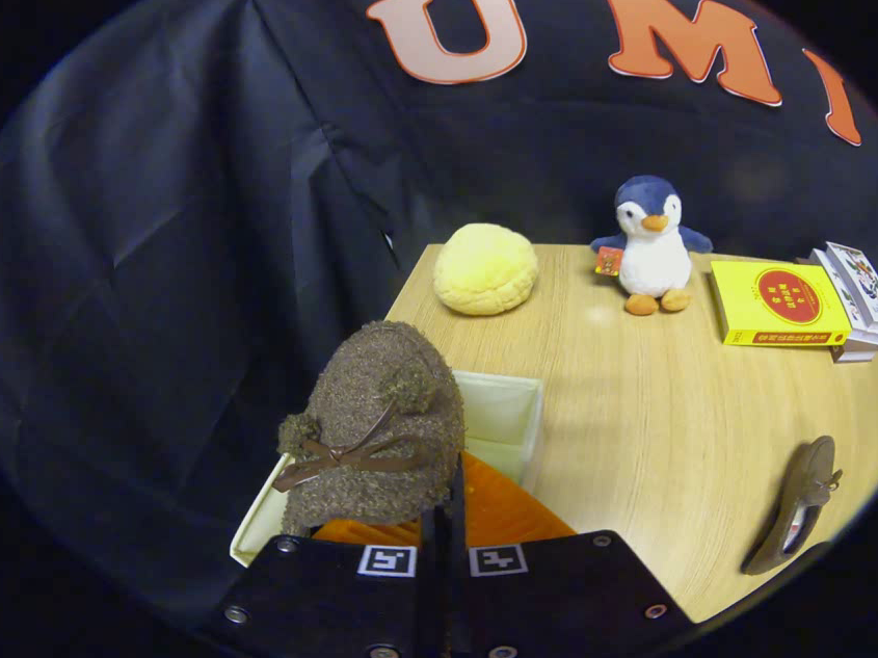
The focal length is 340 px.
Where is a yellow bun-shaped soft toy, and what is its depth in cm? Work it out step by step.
Location: (488, 258)
Edge pixels: (438, 255), (532, 286)
Apparent size = √((532 − 438)² + (286 − 255)²) = 99 px
Real size ≈ 15.4 cm
Depth = focal length × real size / apparent size = 340 × 15.4 / 99 = 52.9 cm
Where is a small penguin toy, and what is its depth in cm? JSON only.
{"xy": [659, 242], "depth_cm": 42.4}
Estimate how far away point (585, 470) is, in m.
0.337
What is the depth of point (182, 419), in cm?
47.4
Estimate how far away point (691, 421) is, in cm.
33.7
